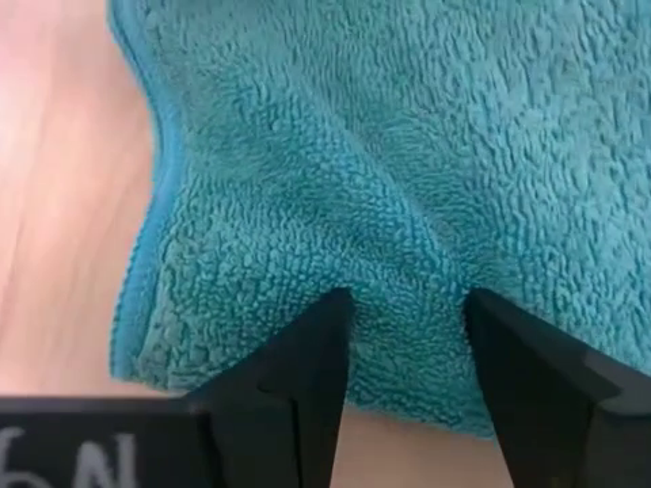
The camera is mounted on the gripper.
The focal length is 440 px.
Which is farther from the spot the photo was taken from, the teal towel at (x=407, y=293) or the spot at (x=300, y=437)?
The teal towel at (x=407, y=293)
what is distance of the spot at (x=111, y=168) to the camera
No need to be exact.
Approximately 13 cm
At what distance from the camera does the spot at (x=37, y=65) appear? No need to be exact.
Approximately 15 cm
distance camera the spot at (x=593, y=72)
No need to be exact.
Approximately 11 cm
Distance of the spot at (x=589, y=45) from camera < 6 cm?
No
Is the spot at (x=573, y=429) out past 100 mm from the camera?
No
